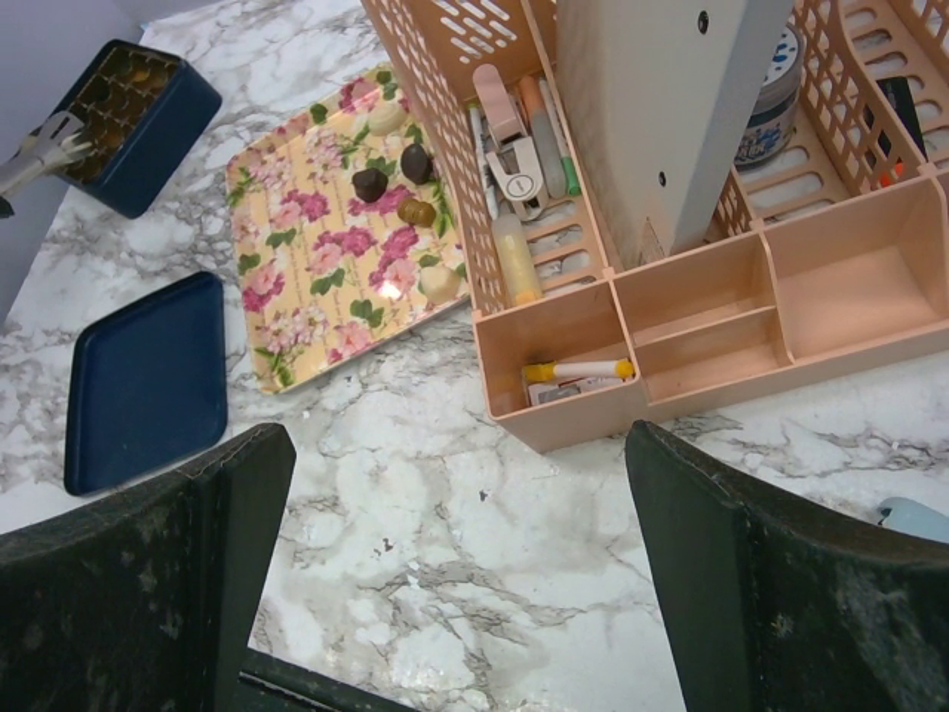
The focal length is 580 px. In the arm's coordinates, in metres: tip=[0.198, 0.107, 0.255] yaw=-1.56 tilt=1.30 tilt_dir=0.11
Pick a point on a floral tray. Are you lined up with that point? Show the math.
Floral tray: pixel (319, 269)
Spot straight below the gripper: (614, 539)
Offset right in the picture ≈ -0.234 m
Offset up in the picture ≈ 0.245 m
Picture right, in the arm's axes = (cos(yaw), sin(yaw)) = (cos(-1.56), sin(-1.56)) = (0.011, -1.000)
Picture up, in the arm's axes = (-sin(yaw), cos(yaw)) = (1.000, 0.011)
Move = offset right × picture right + offset up × picture up = -0.234 × (0.011, -1.000) + 0.245 × (1.000, 0.011) = (0.242, 0.237) m
New position = tip + move = (0.198, 0.107) + (0.242, 0.237) = (0.440, 0.344) m
Length of the move = √(0.242² + 0.237²) = 0.339 m
Lined up (within 0.02 m)? 0.339 ≥ 0.02, so no
